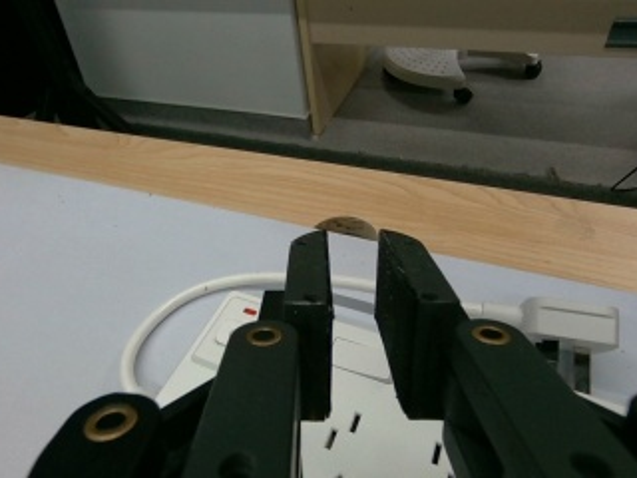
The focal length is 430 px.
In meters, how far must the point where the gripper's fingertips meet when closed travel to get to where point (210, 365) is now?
0.108

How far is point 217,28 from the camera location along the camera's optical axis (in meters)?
1.389

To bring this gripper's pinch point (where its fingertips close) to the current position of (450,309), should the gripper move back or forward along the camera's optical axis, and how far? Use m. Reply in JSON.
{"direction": "back", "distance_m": 0.036}

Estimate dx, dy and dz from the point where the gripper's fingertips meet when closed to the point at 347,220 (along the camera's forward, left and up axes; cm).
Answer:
(21.0, -1.3, 2.0)

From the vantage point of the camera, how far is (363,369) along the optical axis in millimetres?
181

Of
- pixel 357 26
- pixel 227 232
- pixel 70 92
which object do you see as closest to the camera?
pixel 227 232

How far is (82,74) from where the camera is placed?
1.733 m

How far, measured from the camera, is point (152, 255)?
28.2cm

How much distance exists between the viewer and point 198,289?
249 mm

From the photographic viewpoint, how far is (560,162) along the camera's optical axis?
4.390 feet

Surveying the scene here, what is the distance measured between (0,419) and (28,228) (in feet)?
0.514

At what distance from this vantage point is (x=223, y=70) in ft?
4.892

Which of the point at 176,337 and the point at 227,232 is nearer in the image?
the point at 176,337

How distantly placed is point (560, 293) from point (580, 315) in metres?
0.053

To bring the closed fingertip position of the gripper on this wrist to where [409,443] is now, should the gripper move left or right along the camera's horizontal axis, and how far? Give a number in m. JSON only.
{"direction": "right", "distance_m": 0.025}

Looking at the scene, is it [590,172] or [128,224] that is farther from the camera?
[590,172]

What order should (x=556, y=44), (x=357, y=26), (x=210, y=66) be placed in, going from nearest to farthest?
1. (x=556, y=44)
2. (x=357, y=26)
3. (x=210, y=66)

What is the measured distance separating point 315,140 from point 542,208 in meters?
1.302

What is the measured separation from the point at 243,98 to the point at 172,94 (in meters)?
0.312

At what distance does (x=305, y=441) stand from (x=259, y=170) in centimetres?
25.9

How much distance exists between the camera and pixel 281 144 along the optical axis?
5.132 ft

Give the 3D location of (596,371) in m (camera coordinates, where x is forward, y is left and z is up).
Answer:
(0.197, -0.127, -0.061)

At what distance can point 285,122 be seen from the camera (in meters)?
1.553

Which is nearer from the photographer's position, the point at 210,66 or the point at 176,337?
the point at 176,337

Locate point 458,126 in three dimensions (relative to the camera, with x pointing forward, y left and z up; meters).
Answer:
(1.537, -0.498, 0.399)

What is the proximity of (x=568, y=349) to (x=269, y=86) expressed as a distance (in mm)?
1435

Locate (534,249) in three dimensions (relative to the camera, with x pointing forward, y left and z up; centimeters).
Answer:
(28.3, -14.1, -0.7)
